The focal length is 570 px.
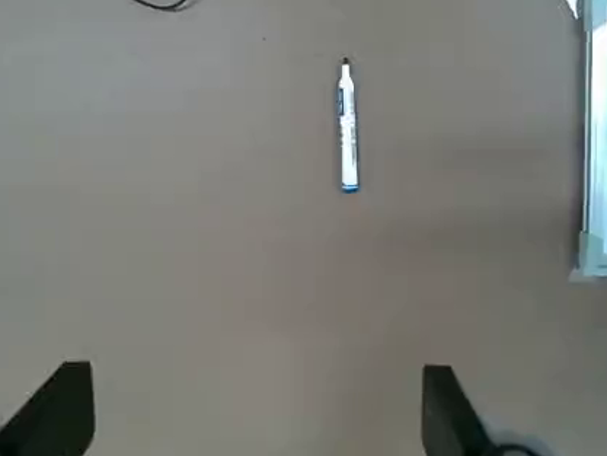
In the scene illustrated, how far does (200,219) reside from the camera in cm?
60.7

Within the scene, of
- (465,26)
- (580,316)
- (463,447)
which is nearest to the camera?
(463,447)

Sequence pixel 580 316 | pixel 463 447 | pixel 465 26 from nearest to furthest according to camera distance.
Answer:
1. pixel 463 447
2. pixel 465 26
3. pixel 580 316

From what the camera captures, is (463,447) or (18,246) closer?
(463,447)

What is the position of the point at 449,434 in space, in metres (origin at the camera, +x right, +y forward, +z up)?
(0.029, 0.115, -0.041)

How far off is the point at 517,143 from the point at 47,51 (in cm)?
49.8

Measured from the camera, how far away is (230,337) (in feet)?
2.083

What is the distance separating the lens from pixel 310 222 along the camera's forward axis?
60.4cm

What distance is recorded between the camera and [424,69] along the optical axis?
56.6 centimetres

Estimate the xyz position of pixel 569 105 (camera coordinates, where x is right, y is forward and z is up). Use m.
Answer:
(0.269, 0.568, 0.124)

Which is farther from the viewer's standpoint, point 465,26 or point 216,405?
point 216,405

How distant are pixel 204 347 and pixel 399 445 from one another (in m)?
0.246

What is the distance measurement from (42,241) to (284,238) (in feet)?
0.880

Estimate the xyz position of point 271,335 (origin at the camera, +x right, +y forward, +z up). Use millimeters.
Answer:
(-36, 633, -118)

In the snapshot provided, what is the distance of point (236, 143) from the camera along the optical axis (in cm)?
58.9

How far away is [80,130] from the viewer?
1.937 ft

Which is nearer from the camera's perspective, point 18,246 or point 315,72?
point 315,72

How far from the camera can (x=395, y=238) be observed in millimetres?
605

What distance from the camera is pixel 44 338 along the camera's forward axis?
64.4 centimetres

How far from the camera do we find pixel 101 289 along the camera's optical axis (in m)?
0.628

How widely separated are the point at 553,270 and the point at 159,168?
433 mm

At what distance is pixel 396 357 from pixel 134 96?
0.399 metres

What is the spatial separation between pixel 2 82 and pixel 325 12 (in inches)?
13.76
